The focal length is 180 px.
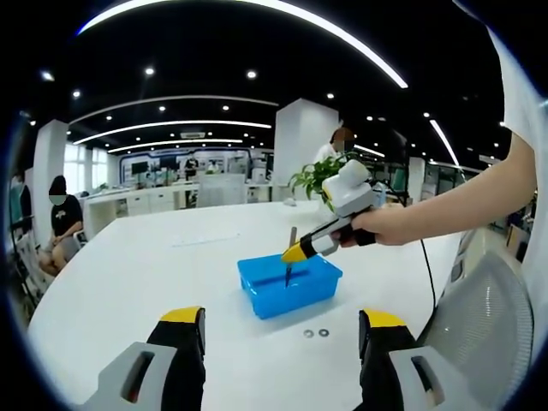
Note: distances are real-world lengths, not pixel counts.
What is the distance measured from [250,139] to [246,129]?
33.8 cm

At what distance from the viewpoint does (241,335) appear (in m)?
0.22

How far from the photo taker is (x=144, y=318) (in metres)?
0.21

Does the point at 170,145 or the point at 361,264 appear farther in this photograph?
the point at 170,145

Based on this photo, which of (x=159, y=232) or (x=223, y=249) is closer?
(x=223, y=249)

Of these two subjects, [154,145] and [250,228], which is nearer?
[250,228]

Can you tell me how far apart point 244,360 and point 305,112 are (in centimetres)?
354.9

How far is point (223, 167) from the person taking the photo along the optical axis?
4.71 meters

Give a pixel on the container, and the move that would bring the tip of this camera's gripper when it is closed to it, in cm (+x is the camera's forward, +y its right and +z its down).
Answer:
(290, 292), offset (14.7, 0.8, 4.8)

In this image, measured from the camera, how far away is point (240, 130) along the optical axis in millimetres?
4573

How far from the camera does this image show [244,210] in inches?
40.56

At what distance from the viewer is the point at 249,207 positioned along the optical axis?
1097 millimetres

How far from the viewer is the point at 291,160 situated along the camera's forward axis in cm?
325.9

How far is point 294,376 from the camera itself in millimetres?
161

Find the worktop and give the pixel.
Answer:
[128,273]

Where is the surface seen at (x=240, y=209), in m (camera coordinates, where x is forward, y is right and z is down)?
(1.047, -0.254, -0.078)

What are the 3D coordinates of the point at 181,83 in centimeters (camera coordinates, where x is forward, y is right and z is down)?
(214.6, -182.7, -251.1)

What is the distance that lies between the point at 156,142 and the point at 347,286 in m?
5.87

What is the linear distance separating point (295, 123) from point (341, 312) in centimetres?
342.1
